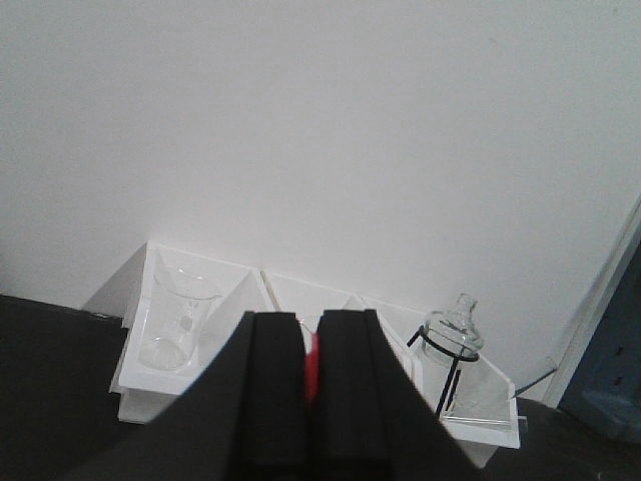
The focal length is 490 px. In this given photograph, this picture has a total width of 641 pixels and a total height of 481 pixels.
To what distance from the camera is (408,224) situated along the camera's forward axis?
747 millimetres

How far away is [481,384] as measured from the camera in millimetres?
668

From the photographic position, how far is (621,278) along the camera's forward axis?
876 millimetres

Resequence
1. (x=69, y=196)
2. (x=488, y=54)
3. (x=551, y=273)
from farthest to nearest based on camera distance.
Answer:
(x=551, y=273)
(x=488, y=54)
(x=69, y=196)

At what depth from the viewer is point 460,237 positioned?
0.779 metres

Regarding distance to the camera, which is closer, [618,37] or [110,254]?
[110,254]

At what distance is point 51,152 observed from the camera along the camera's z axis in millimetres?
584

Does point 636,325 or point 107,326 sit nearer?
point 107,326

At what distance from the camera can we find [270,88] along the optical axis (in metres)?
0.632

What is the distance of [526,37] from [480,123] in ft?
0.438

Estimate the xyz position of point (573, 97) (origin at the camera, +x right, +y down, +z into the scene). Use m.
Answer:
(0.403, -0.185, 0.760)

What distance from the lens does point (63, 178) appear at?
59.6cm

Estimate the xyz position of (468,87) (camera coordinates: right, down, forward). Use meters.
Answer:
(0.226, -0.187, 0.708)

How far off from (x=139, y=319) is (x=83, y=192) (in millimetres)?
218

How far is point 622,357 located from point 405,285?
47.3 cm

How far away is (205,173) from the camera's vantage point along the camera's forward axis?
641 mm

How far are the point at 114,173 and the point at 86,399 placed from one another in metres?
0.263

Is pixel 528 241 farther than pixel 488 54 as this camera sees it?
Yes

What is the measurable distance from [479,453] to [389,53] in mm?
522

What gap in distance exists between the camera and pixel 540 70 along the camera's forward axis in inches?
28.78

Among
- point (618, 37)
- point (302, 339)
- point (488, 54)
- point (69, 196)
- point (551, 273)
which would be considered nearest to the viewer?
point (302, 339)

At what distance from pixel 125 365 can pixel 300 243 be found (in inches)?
12.39

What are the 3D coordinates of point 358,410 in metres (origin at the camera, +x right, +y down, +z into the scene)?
(0.008, 0.032, 0.083)
